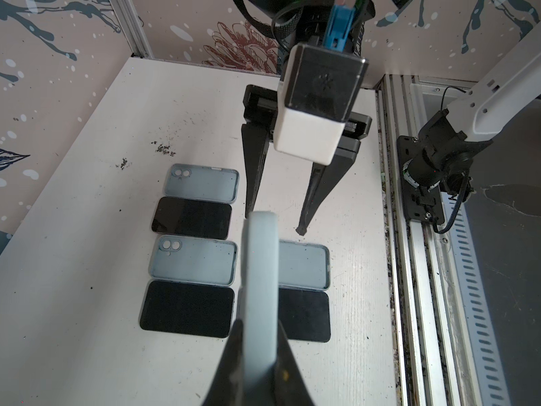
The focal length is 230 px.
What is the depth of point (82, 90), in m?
0.56
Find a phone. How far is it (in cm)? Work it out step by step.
Pixel: (183, 217)
Endpoints: (155, 213), (229, 222)
Apparent size = √((229 − 155)² + (222 − 213)²) = 75 px
Physical size ≈ 14.7 cm
Depth = focal length × physical size ÷ apparent size = 230 × 14.7 ÷ 75 = 45.1 cm
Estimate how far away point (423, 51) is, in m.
0.58
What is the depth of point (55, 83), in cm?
49.6
